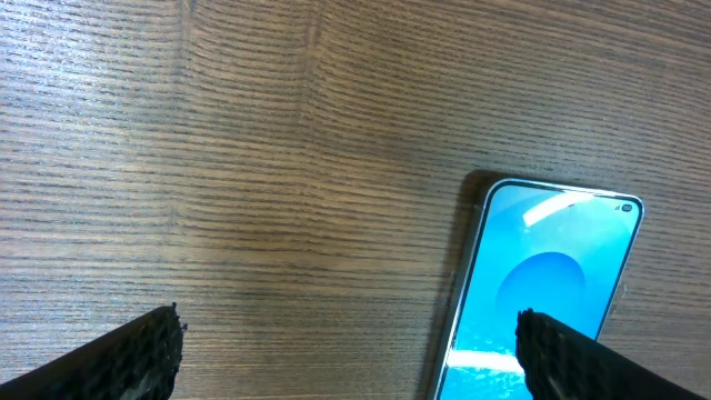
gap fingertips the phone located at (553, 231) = 4 inches.
